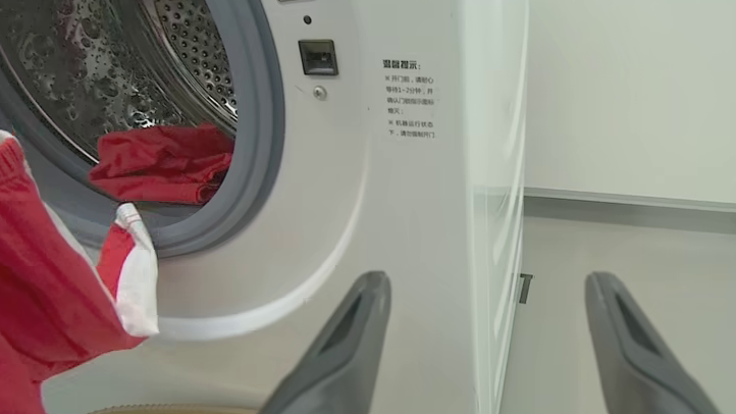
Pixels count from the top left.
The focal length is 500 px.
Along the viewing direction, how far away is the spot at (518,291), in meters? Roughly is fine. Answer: 0.76 meters
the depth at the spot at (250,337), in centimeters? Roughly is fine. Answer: 43 centimeters
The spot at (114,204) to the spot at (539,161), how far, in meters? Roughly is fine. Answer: 0.68 meters
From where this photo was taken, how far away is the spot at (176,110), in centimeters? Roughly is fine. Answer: 71 centimeters
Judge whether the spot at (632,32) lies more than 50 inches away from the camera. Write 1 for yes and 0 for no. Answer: 0
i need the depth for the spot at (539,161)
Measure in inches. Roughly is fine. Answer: 35 inches
